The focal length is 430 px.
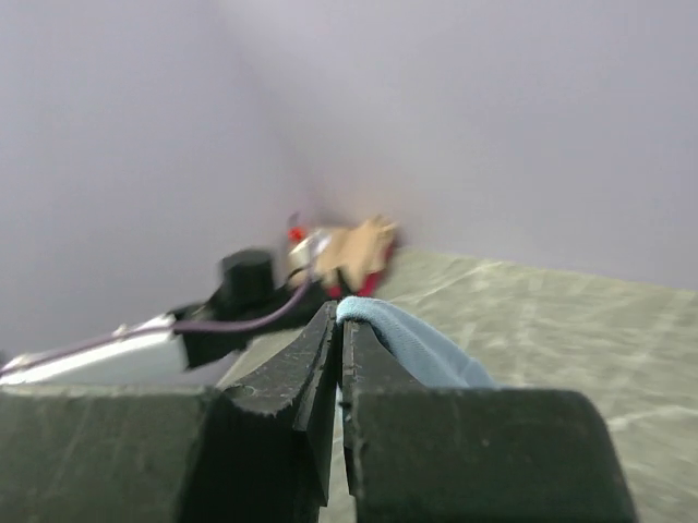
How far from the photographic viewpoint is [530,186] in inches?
29.46

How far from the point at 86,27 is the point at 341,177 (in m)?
0.565

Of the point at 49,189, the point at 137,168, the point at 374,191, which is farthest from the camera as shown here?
the point at 374,191

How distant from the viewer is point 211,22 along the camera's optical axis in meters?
0.879

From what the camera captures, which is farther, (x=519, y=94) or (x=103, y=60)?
(x=103, y=60)

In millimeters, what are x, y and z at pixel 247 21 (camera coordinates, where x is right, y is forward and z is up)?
(-224, 865, 485)

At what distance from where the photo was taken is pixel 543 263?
85.0 cm

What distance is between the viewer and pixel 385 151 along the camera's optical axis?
89.8 centimetres

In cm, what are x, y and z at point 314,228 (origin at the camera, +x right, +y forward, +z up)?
(-10.9, 110.6, 8.1)

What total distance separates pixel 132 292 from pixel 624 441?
860 millimetres

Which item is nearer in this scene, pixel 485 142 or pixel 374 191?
pixel 485 142

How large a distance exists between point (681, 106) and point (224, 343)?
646 mm

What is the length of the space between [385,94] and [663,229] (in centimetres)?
51.5

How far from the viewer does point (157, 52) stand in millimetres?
809

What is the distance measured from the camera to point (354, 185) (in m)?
1.035

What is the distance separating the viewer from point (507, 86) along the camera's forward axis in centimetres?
64.9

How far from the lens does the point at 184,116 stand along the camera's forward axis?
86.5cm

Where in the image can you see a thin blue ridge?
(409, 343)
